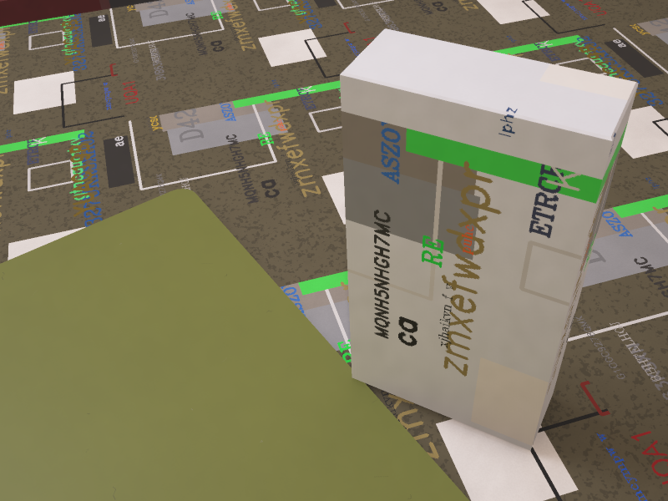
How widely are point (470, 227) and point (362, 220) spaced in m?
0.047

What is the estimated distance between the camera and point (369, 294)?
1.080 feet

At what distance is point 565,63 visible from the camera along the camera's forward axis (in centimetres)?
59.6

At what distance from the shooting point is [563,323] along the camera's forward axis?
284mm

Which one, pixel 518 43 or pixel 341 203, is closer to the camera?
pixel 341 203

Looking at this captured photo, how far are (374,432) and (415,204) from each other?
12.9 cm

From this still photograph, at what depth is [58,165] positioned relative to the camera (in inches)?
20.68

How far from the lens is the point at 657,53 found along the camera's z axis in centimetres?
60.2

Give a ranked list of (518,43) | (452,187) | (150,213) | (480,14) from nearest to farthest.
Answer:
(452,187) < (150,213) < (518,43) < (480,14)

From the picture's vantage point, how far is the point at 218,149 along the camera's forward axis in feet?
1.745

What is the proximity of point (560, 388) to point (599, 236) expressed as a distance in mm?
119

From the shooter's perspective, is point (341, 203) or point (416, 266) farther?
point (341, 203)

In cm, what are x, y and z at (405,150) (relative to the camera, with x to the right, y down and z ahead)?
(2.5, -3.6, 26.7)

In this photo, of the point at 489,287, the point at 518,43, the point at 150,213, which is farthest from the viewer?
the point at 518,43

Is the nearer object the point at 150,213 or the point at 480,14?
the point at 150,213

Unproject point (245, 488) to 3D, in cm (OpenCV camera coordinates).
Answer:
(-4.0, 10.8, 33.9)

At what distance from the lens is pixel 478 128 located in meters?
0.246

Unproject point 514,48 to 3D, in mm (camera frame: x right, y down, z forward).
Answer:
(149, -166, 616)

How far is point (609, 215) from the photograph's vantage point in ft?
1.523

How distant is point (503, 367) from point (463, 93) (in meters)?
0.127

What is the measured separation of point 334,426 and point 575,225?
0.165 metres

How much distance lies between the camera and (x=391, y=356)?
35.1 centimetres

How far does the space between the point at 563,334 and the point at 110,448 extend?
215 mm
